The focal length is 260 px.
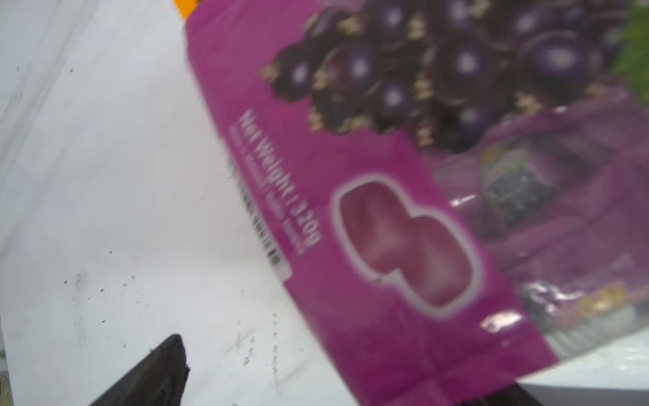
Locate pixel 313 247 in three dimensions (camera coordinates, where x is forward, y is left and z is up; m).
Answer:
(0.075, 0.003, -0.012)

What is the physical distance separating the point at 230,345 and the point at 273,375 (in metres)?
0.04

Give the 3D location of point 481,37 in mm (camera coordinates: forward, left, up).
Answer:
(63, -37, 36)

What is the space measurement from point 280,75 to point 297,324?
0.13 m

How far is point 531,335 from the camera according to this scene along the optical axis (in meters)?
0.06

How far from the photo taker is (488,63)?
6.2 centimetres

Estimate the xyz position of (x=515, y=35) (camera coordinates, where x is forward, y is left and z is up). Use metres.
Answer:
(0.061, -0.043, 0.035)

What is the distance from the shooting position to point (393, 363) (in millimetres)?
67

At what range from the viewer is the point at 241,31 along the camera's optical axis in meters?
0.08

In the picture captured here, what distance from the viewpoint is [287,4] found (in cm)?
7.9

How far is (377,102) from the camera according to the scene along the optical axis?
7.0 centimetres

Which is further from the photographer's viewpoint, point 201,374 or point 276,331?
point 201,374

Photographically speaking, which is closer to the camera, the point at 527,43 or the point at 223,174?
the point at 527,43

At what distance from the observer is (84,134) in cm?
22.0

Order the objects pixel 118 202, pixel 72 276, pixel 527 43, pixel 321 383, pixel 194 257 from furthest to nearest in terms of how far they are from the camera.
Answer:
pixel 72 276 → pixel 118 202 → pixel 194 257 → pixel 321 383 → pixel 527 43

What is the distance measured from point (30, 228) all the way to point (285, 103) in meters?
0.35

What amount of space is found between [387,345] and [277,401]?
135 mm

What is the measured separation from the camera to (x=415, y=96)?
6.7 centimetres

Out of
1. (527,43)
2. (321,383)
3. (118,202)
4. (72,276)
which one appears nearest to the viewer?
(527,43)

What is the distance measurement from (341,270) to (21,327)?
41.2cm

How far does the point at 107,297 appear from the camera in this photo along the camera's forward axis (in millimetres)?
221

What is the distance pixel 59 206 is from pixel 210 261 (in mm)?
188

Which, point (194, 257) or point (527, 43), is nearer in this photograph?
point (527, 43)
